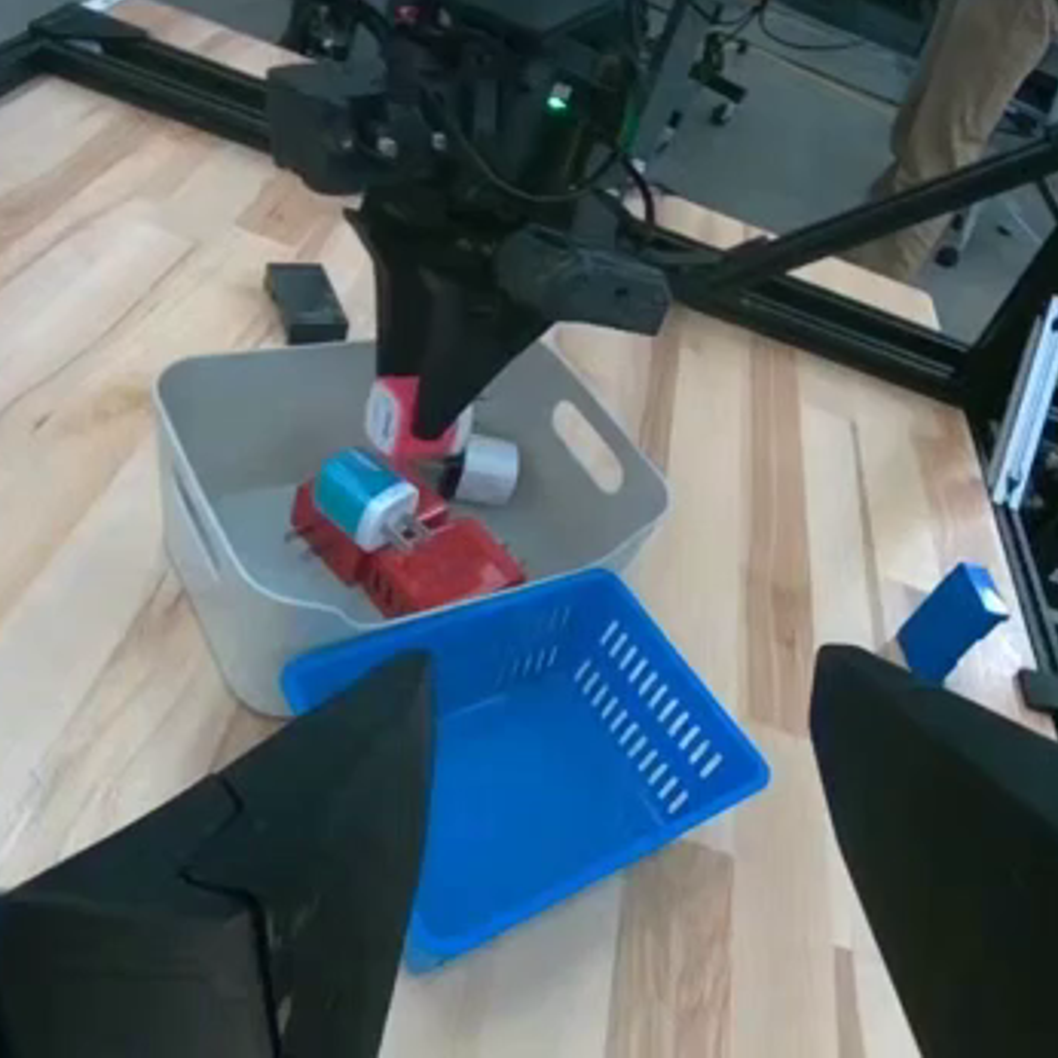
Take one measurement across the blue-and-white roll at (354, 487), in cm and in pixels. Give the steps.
Real size ≈ 4.7 cm
Endpoints: (325, 460), (406, 534)
Apparent size = √((406 - 325)² + (534 - 460)²) = 110 px
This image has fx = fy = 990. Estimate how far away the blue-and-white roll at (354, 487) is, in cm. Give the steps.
Depth = focal length × real size / apparent size = 990 × 4.7 / 110 = 42.3 cm
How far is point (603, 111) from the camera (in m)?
0.344
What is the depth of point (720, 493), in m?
0.594
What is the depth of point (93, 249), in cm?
57.6
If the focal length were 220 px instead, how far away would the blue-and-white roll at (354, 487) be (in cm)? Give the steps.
Depth = focal length × real size / apparent size = 220 × 4.7 / 110 = 9.4 cm
